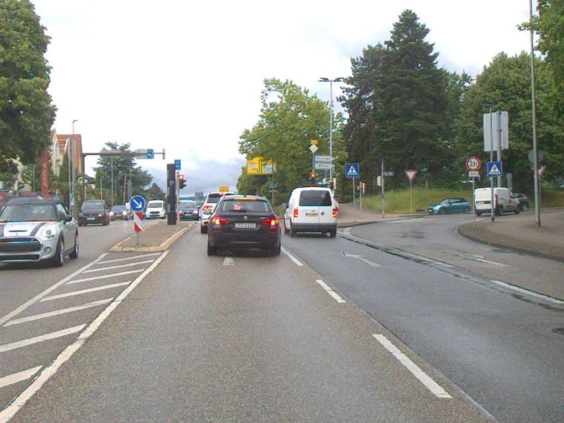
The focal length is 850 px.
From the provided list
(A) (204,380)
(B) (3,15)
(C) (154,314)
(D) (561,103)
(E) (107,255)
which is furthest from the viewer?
(B) (3,15)

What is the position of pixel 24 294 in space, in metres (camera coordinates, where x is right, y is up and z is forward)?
(-4.12, -1.26, 13.51)

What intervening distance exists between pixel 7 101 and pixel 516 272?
56375 mm

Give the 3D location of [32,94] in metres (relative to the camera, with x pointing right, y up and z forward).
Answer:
(-19.82, 8.85, 66.93)

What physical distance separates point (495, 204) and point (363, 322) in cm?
4927

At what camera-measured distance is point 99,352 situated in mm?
8260

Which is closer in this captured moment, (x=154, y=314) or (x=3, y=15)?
(x=154, y=314)

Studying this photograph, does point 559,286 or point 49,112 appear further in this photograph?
point 49,112

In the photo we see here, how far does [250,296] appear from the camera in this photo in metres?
12.9

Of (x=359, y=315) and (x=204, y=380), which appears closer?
(x=204, y=380)

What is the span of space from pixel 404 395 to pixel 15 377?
3.27m

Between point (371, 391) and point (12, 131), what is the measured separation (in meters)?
64.3

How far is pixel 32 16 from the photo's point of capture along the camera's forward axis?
6996cm

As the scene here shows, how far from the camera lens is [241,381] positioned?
717 centimetres

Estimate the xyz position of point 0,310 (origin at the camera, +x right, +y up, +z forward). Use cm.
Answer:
(-384, -128, 1152)

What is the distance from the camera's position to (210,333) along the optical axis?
951cm

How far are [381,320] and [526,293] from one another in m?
4.08

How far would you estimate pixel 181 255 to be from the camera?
21.5m

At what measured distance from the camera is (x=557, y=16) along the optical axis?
31542 mm

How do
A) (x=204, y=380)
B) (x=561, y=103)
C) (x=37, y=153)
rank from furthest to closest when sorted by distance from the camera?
(x=37, y=153), (x=561, y=103), (x=204, y=380)

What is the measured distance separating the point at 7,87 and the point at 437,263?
54169 mm

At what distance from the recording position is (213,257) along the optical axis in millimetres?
20772

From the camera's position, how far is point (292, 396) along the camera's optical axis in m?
6.63
